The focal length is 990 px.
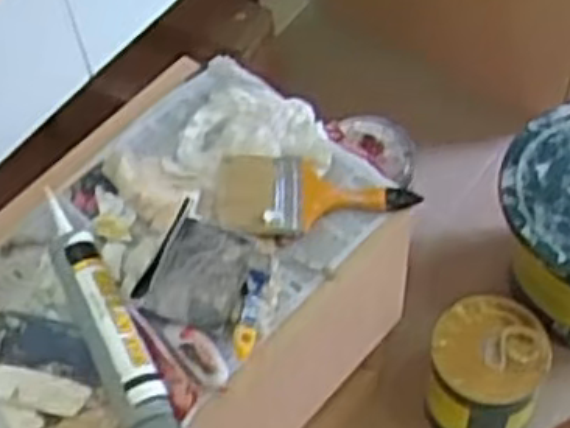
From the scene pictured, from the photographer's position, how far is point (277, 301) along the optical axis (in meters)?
1.034

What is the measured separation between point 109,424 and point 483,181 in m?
0.848

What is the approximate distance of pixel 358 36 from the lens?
1631mm

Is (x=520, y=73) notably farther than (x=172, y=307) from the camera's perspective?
Yes

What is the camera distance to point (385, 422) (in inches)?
59.41

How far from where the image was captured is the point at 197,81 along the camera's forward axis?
117.9 cm

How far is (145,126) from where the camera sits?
46.29 inches

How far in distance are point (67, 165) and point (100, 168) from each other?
0.037 meters

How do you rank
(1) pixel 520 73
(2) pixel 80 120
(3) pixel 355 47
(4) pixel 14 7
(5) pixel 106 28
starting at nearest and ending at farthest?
(4) pixel 14 7 → (5) pixel 106 28 → (2) pixel 80 120 → (3) pixel 355 47 → (1) pixel 520 73

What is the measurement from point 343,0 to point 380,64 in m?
0.175

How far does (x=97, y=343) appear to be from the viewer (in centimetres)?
100.6

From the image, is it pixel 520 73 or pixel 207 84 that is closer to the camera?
pixel 207 84

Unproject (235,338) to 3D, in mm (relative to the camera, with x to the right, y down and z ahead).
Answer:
(-48, 123, 982)

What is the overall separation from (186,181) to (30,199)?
0.179m

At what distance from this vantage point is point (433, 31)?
1734mm

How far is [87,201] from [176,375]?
250 millimetres

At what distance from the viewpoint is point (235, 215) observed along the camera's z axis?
1062 millimetres

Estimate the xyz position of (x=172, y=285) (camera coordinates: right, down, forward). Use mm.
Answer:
(-118, 75, 1036)

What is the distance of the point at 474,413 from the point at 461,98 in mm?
708

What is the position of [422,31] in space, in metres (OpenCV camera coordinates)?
(0.240, -0.317, 1.726)

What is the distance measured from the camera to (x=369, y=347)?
58.82 inches

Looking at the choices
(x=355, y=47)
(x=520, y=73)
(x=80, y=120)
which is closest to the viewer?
(x=80, y=120)

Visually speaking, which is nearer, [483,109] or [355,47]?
[355,47]
